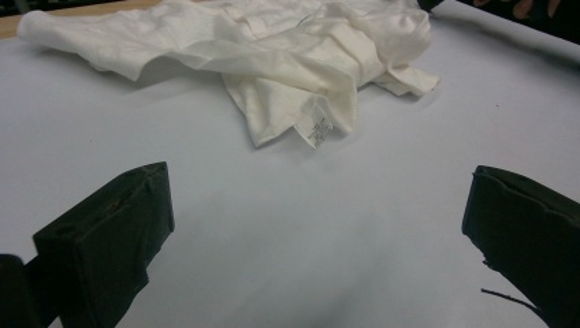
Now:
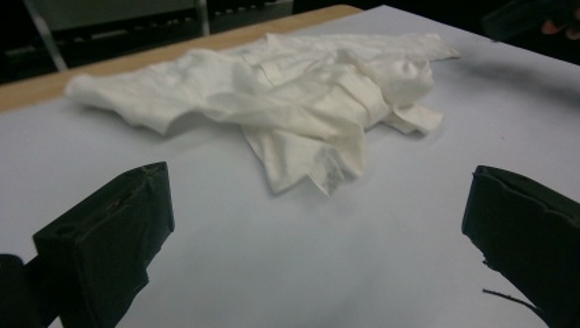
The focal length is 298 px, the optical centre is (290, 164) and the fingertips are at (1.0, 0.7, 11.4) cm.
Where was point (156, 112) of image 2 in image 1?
[125, 55]
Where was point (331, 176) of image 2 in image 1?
[319, 128]
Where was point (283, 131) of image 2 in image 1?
[268, 80]
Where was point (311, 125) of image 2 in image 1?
[299, 74]
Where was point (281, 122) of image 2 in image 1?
[266, 69]
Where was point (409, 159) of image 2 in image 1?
[402, 120]
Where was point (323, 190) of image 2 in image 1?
[309, 142]
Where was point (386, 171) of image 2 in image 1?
[377, 131]
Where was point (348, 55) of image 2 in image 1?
[339, 8]
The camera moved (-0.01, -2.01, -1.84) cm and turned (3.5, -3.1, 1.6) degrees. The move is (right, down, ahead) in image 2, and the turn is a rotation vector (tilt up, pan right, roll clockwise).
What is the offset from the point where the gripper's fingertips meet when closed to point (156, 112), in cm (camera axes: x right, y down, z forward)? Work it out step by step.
Match in image 1: (125, 55)
Lens distortion: small
With the camera's turn undone = (125, 55) rotated by (-3.5, 3.1, -1.6) degrees = (146, 82)
Shift in y = 82 − 112 = -30 px
Pixels from centre = 82 − 164 = -82 px
Depth = (focal length × move down − pixels from centre × move ahead) / shift = (298 × (-2.01) − (-82) × (-1.84)) / (-30) = (-598.98 − 150.88) / (-30) = -749.86 / (-30) = 25.0 cm
Right of the camera = (x − centre x) × depth / focal length = (156 − 290) × 25.0 / 298 = -11.2 cm
Down from the camera = (y − centre y) × depth / focal length = (112 − 164) × 25.0 / 298 = -4.4 cm
Offset = (right, down, depth) − fingertips = (-11.2, -4.4, 25.0) − (1.0, 0.7, 11.4) = (-12.2, -5.1, 13.6) cm
Between the fingers? no
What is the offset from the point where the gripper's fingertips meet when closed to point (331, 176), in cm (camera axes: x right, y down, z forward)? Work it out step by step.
Match in image 1: (319, 128)
Lens distortion: small
With the camera's turn undone = (319, 128) rotated by (-3.5, 3.1, -1.6) degrees = (334, 145)
Shift in y = 145 − 176 = -31 px
Pixels from centre = 145 − 164 = -19 px
Depth = (focal length × move down − pixels from centre × move ahead) / shift = (298 × (-2.01) − (-19) × (-1.84)) / (-31) = (-598.98 − 34.96) / (-31) = -633.94 / (-31) = 20.4 cm
Right of the camera = (x − centre x) × depth / focal length = (331 − 290) × 20.4 / 298 = 2.8 cm
Down from the camera = (y − centre y) × depth / focal length = (176 − 164) × 20.4 / 298 = 0.8 cm
Offset = (right, down, depth) − fingertips = (2.8, 0.8, 20.4) − (1.0, 0.7, 11.4) = (1.8, 0.1, 9.0) cm
Between the fingers? no
